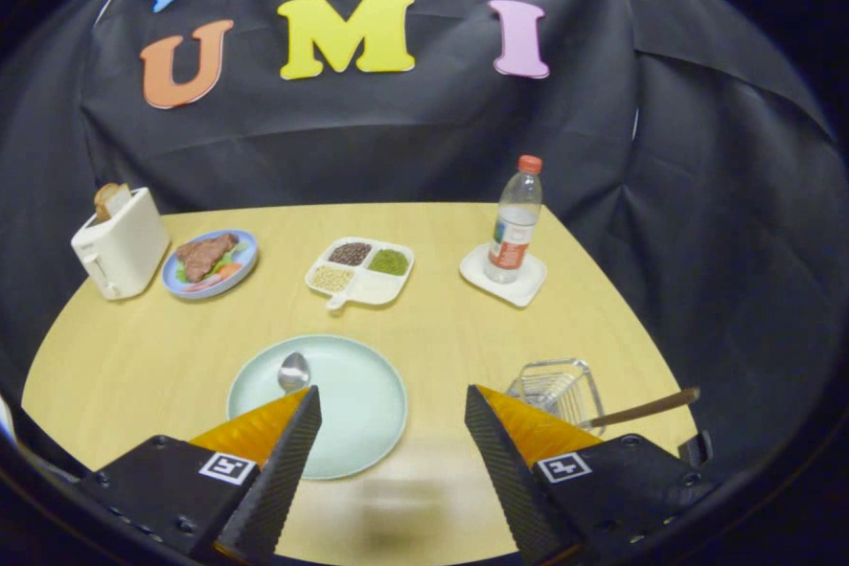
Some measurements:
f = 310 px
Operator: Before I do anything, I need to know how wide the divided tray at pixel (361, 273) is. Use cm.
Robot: 18.0 centimeters.
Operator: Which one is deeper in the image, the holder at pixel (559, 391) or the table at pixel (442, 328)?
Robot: The table.
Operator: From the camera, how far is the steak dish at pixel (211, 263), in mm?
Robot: 489 millimeters.
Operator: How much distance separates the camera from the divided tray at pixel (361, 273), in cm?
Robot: 50.1 centimeters.
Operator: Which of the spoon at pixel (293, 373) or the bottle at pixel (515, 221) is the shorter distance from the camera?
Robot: The spoon.
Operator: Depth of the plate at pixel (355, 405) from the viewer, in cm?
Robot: 31.0 centimeters.
